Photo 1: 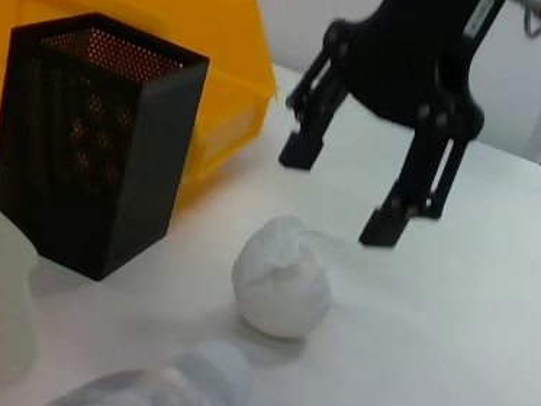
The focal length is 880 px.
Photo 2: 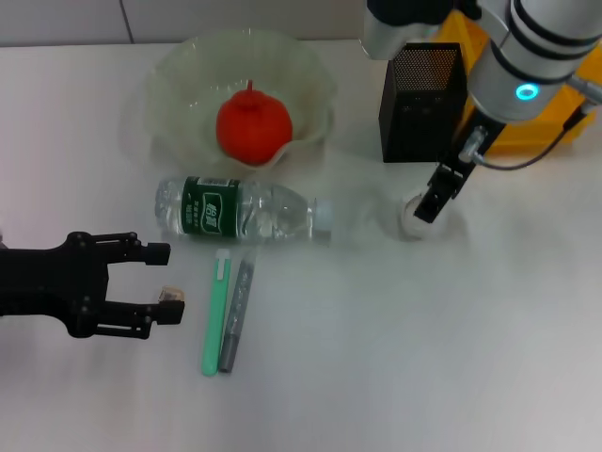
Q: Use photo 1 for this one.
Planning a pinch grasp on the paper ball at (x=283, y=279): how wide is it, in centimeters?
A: 4.5
